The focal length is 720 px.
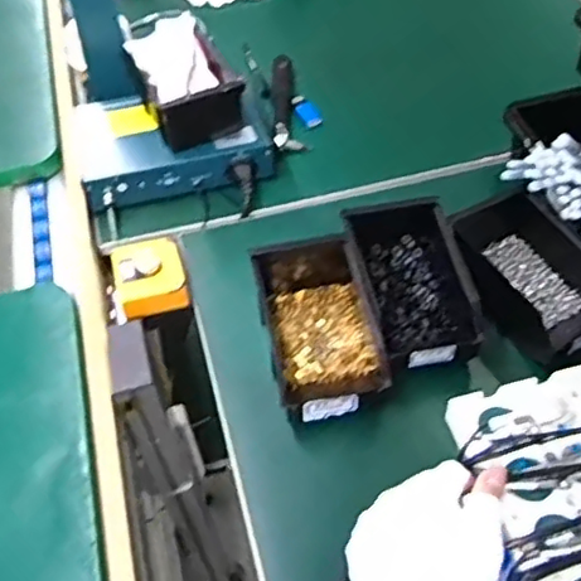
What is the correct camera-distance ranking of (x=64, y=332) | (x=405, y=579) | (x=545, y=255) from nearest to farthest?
(x=405, y=579) < (x=64, y=332) < (x=545, y=255)

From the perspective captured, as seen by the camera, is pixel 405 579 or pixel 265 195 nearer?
pixel 405 579

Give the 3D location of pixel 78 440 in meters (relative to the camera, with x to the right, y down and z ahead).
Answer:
(-0.192, 0.136, 0.655)

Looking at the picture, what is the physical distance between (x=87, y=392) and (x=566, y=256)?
53.1cm

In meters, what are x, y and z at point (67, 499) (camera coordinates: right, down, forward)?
(-0.192, 0.180, 0.623)

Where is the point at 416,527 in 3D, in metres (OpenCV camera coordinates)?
(0.078, 0.147, 0.451)

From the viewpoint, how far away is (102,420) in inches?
26.36

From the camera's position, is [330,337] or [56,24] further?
[56,24]

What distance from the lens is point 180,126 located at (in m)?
0.85

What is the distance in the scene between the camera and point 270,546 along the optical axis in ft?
2.11

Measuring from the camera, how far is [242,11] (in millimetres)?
1208

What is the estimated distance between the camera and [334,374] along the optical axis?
2.371 feet

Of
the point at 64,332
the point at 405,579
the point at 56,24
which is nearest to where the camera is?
the point at 405,579

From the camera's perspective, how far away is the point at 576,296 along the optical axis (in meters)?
0.77

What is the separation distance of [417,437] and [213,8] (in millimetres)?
824

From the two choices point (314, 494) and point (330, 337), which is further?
point (330, 337)

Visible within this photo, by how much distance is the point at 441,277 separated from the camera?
2.552 feet

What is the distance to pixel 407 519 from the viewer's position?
45.7cm

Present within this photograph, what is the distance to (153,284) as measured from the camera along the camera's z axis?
0.77m

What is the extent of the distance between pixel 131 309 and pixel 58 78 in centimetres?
43.7

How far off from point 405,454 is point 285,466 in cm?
11.6

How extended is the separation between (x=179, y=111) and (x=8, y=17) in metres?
0.58

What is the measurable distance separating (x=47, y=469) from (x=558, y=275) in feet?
1.83
